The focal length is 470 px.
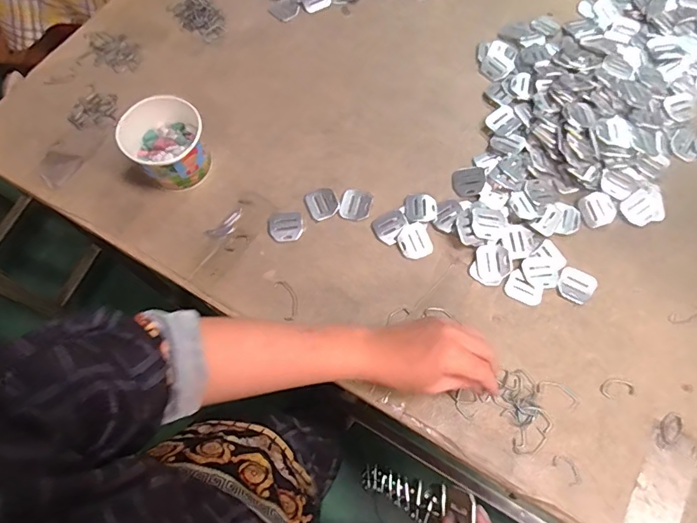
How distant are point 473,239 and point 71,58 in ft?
1.994

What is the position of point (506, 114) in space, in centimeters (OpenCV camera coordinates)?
(20.9, -19.4, 61.3)

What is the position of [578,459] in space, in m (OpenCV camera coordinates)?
(0.229, 0.197, 0.463)

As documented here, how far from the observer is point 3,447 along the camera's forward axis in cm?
21.2

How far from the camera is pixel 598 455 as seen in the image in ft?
1.524

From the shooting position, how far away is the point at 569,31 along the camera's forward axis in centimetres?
67.8

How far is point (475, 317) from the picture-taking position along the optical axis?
20.50 inches

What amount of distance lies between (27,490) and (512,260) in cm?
48.1

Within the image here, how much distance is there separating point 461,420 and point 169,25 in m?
0.673

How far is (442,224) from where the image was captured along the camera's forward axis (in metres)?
0.560

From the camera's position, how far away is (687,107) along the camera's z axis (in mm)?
619

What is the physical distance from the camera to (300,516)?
52.7cm

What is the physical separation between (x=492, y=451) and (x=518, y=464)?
2.8 centimetres

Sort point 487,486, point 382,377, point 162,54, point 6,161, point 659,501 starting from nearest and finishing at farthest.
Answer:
1. point 382,377
2. point 659,501
3. point 6,161
4. point 162,54
5. point 487,486

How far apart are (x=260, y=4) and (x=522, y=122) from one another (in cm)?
42.8

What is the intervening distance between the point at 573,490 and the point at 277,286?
1.210 ft

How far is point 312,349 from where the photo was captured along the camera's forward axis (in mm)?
407

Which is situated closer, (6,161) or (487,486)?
(6,161)

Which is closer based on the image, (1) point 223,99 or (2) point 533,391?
(2) point 533,391

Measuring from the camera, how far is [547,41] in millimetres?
671

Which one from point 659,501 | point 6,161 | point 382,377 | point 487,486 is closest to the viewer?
point 382,377

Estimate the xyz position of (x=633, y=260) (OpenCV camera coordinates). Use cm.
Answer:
(33.4, -0.1, 54.5)

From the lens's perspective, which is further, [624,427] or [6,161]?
[6,161]
